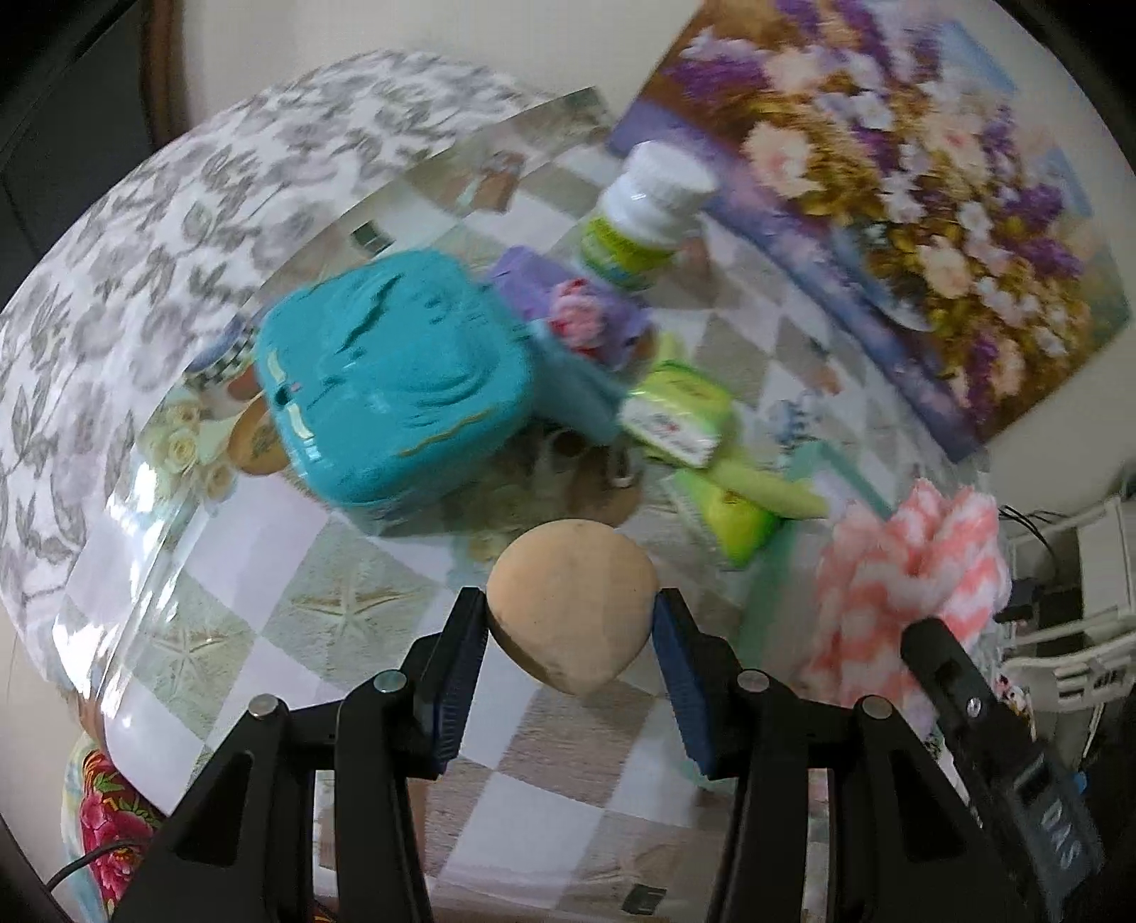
From the image, the width of the tan teardrop-shaped sponge at (574, 588) is estimated at five centimetres.
The estimated distance from the fluffy pink-and-white cloth at (924, 562) to the tan teardrop-shaped sponge at (574, 588) is eleven centimetres.
Measured from the camera, the white bottle at (645, 216) is twenty-one centimetres away.
Seen from the camera, the fluffy pink-and-white cloth at (924, 562) lies at a depth of ten centimetres.
